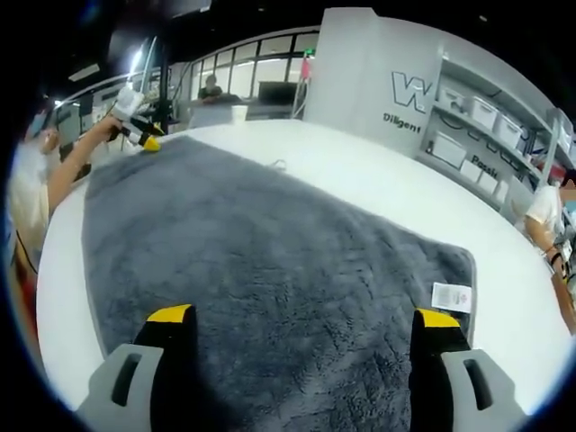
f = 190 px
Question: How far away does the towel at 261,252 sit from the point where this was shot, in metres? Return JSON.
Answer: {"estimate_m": 0.171}

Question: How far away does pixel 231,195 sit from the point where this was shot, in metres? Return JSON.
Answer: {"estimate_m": 0.237}

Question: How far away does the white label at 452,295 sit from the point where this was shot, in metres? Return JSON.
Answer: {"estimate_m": 0.138}

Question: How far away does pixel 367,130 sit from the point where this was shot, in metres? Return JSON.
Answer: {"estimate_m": 2.228}

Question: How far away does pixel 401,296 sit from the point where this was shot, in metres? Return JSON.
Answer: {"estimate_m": 0.148}

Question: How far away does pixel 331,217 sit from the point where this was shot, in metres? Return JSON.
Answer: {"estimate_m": 0.229}

